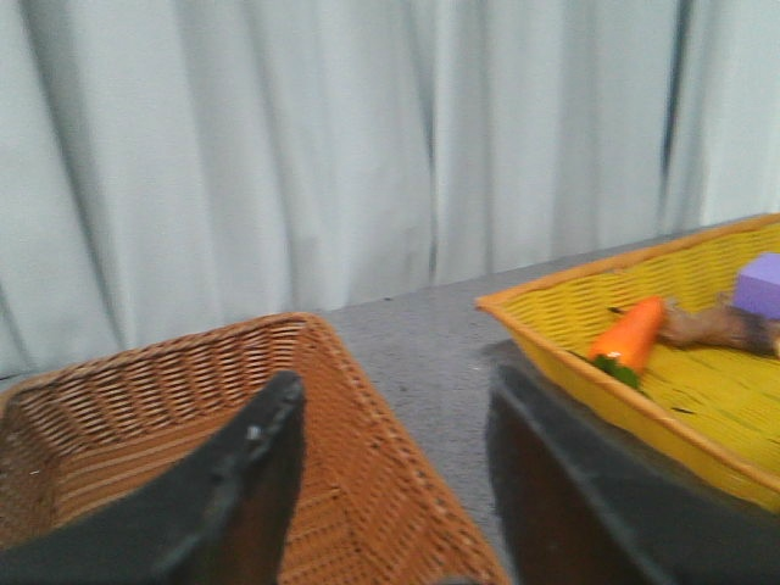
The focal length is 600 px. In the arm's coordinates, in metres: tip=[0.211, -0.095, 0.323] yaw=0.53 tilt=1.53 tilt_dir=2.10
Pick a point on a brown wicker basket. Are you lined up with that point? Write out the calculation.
Brown wicker basket: at (95, 427)
Where the gripper would land, going straight down: below the picture
Offset right in the picture ≈ -0.224 m
Offset up in the picture ≈ 0.283 m
Picture right, in the arm's axes = (cos(yaw), sin(yaw)) = (cos(0.53), sin(0.53)) = (0.863, 0.506)
Picture up, in the arm's axes = (-sin(yaw), cos(yaw)) = (-0.506, 0.863)
Move = offset right * picture right + offset up * picture up = -0.224 * (0.863, 0.506) + 0.283 * (-0.506, 0.863) = (-0.337, 0.131) m
New position = tip + move = (0.211, -0.095) + (-0.337, 0.131) = (-0.126, 0.036) m
Distance to move = sqrt((-0.337)^2 + 0.131^2) = 0.362 m
Lined up (within 0.02 m)? 0.362 >= 0.02, so no
